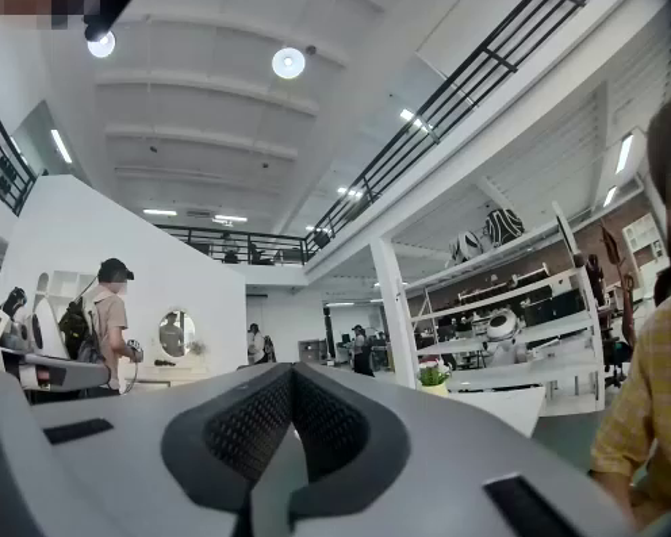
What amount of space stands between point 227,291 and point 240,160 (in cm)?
473.7

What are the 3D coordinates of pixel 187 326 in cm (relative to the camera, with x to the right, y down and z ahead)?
(-174.5, 72.6, 198.8)

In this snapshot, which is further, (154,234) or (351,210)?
(351,210)

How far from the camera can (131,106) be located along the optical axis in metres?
2.57

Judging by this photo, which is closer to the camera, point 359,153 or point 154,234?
point 154,234

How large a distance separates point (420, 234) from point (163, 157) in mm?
7096

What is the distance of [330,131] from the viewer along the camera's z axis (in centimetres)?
444.2

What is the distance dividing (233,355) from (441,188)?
10.270 feet

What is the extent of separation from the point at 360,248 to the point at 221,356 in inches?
100.51

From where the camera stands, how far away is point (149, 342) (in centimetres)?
163.0

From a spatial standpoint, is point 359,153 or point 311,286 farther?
point 359,153

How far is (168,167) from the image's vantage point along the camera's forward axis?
4.53 m

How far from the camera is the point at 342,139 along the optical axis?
13.598 ft

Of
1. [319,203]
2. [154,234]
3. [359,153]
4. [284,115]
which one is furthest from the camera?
[319,203]

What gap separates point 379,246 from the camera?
9.676 feet

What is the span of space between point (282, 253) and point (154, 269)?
3511mm

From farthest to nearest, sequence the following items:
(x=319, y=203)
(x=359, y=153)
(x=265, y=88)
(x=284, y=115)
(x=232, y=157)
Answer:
(x=319, y=203) > (x=359, y=153) > (x=232, y=157) > (x=284, y=115) > (x=265, y=88)

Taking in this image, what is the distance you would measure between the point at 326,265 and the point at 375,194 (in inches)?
66.76

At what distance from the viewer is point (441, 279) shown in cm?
259.5

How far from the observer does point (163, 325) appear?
180.2 cm

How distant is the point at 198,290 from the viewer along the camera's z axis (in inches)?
87.95

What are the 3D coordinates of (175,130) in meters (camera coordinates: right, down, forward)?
(-4.107, -3.749, 3.691)

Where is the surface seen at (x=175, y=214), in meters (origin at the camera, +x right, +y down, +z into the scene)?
(-6.144, -2.129, 6.208)
